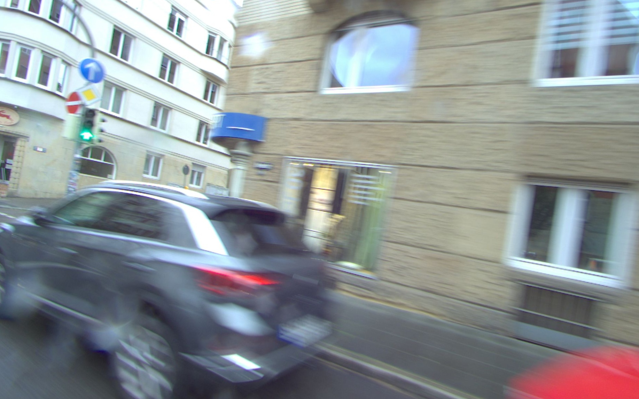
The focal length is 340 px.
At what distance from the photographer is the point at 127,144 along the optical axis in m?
21.8

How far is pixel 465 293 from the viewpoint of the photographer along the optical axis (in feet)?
18.1

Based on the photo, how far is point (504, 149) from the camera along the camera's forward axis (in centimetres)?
550

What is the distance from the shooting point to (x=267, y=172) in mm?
7867

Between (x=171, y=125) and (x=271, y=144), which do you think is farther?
(x=171, y=125)

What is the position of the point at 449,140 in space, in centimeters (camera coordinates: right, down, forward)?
(224, -98, 596)

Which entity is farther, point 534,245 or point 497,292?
point 534,245

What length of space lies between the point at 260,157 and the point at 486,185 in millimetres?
4789

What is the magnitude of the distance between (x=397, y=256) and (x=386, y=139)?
2.12 metres

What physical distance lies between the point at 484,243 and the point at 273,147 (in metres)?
4.76

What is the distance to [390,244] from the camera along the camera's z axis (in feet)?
20.5

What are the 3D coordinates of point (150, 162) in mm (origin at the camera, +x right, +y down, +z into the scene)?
(-11510, -2418, 23478)

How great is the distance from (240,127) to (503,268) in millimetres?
5974

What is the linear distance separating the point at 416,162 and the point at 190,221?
464cm

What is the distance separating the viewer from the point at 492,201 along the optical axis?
5497mm

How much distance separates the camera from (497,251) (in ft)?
17.6

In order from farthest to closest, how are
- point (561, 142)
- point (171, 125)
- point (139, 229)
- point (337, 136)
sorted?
point (171, 125)
point (337, 136)
point (561, 142)
point (139, 229)

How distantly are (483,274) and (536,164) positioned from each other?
1.82m

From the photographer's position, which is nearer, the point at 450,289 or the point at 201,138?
the point at 450,289

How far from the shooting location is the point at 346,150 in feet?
22.8

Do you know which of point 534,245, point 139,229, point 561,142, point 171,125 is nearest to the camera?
point 139,229

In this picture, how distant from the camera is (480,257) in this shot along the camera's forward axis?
5.49 m

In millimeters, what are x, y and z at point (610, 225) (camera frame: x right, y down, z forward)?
(4611, 404, 5448)
